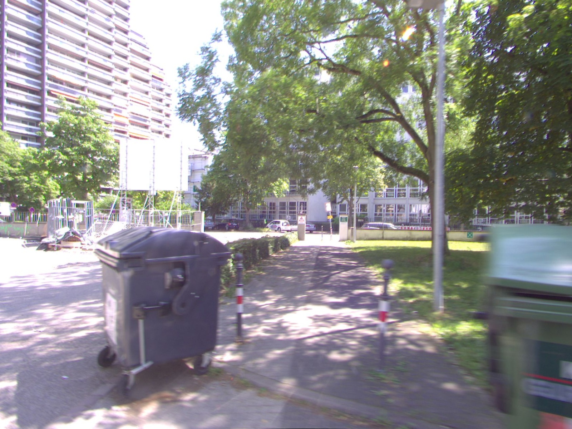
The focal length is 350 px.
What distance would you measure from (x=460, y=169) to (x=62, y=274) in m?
15.6

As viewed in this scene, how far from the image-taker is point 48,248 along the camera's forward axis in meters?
17.5

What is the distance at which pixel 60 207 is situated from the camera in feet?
63.3

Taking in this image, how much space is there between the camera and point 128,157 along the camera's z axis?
26.1 metres

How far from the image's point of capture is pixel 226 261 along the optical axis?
3.50m

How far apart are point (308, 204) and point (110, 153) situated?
2870 cm

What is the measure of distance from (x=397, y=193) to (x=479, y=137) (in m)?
39.2

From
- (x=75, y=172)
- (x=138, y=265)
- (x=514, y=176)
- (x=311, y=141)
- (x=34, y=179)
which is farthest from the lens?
(x=34, y=179)

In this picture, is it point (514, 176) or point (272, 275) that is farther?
point (514, 176)

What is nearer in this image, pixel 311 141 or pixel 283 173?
pixel 311 141

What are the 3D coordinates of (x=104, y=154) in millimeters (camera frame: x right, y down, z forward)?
(-14918, -4770, 29866)

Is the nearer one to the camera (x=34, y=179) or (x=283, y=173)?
(x=283, y=173)

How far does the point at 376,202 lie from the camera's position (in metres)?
55.7

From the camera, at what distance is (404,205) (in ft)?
182

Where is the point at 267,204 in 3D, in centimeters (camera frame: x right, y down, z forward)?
(-281, -147, 5631)

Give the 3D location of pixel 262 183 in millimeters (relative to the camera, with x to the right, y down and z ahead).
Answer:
(-1019, -1314, 15864)

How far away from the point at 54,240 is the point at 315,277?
1536 cm

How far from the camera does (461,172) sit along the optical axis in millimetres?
15826

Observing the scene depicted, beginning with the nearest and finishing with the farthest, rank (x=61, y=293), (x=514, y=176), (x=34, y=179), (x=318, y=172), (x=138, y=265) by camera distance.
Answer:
1. (x=138, y=265)
2. (x=61, y=293)
3. (x=514, y=176)
4. (x=318, y=172)
5. (x=34, y=179)

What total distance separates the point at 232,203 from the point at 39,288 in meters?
44.0

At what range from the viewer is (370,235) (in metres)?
24.7

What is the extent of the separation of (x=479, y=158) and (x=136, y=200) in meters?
49.8

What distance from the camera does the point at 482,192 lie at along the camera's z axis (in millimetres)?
14793
